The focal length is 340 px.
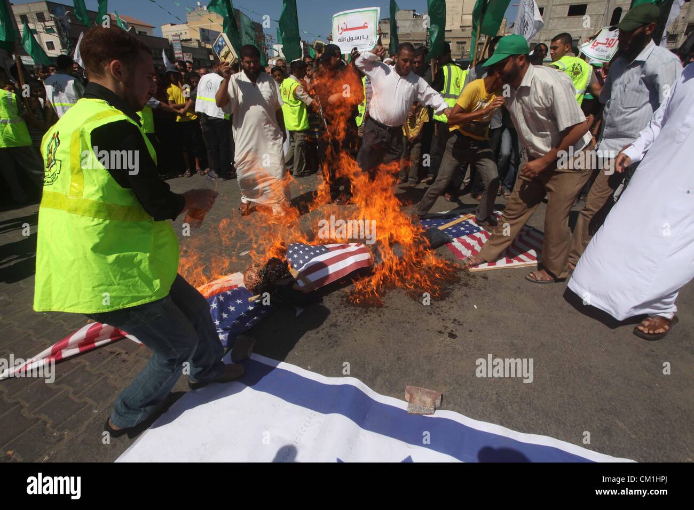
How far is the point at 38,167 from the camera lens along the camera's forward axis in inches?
298

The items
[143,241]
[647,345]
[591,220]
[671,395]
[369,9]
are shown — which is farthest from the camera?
[369,9]

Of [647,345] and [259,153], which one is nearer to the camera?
[647,345]

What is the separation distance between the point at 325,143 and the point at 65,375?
686 cm

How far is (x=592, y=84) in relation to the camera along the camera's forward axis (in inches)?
219

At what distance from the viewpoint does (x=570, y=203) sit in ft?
12.8

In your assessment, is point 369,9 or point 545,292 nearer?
point 545,292

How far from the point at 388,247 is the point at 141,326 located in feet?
9.83

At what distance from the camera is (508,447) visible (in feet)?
7.58

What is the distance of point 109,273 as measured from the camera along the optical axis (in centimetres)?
185

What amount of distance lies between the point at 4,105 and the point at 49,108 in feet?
5.98

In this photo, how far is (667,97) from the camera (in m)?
3.22

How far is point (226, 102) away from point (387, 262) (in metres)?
3.74

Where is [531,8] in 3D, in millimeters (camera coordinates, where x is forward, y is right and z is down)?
(5863, 3211, -4299)

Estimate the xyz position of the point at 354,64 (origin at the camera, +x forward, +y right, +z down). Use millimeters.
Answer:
(5949, 127, -3372)

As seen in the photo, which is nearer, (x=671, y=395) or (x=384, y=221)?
(x=671, y=395)

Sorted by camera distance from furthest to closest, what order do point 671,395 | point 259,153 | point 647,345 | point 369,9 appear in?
point 369,9 → point 259,153 → point 647,345 → point 671,395

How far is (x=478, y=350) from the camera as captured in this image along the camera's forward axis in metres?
3.20

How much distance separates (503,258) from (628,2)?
4691 cm

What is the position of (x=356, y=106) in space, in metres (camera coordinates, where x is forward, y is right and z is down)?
(7.28, 0.21, -3.21)

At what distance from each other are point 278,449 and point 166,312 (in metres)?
1.21

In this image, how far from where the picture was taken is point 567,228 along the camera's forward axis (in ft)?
13.0
